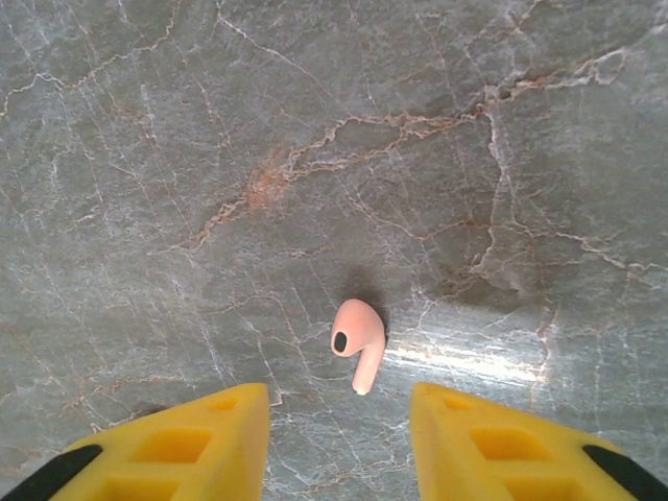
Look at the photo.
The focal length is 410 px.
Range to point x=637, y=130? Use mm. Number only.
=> 85
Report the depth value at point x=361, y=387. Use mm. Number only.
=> 123
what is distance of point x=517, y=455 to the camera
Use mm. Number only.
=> 71
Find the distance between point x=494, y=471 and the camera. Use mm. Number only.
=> 57
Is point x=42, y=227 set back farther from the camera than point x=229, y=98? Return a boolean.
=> True
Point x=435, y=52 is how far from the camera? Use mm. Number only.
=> 92
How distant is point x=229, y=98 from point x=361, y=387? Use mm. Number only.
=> 92
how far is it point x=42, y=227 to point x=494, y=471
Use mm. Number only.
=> 168
